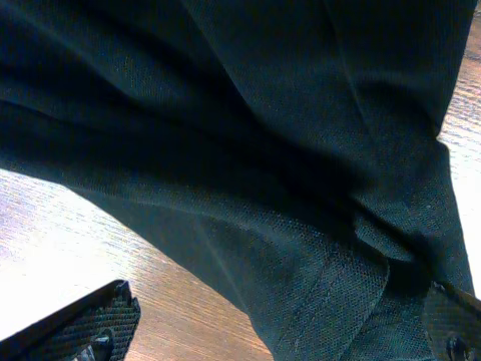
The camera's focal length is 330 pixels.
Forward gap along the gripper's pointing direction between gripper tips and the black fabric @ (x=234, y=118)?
about 5.3 centimetres
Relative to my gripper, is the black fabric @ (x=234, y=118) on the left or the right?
left
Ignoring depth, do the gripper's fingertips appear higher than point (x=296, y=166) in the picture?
no
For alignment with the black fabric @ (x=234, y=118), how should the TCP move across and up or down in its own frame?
1.7 centimetres to the left, 4.0 centimetres up
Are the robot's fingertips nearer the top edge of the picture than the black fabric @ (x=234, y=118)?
no
